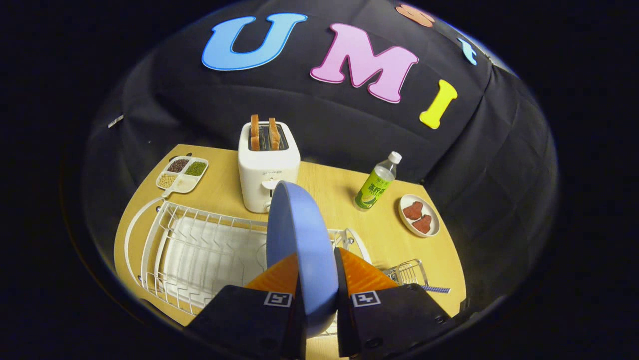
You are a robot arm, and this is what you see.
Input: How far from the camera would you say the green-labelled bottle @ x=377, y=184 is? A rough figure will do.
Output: 39 cm.
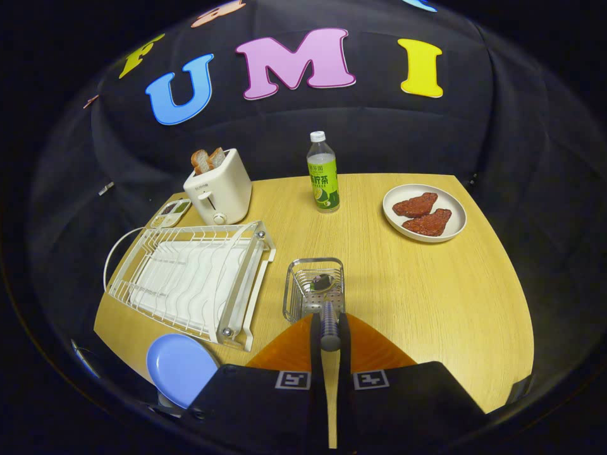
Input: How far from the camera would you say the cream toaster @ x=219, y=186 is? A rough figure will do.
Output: 44 cm.
